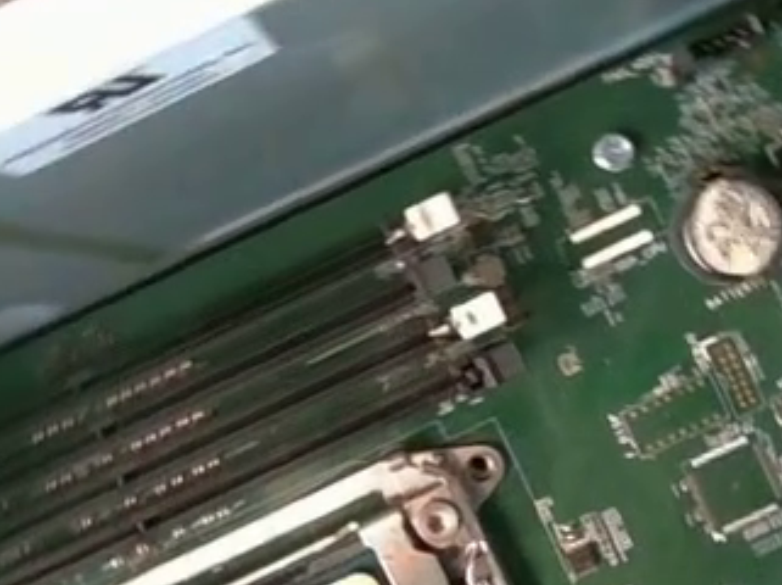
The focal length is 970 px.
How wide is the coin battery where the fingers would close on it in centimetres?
2.2 centimeters
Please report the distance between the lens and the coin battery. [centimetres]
19.3 centimeters
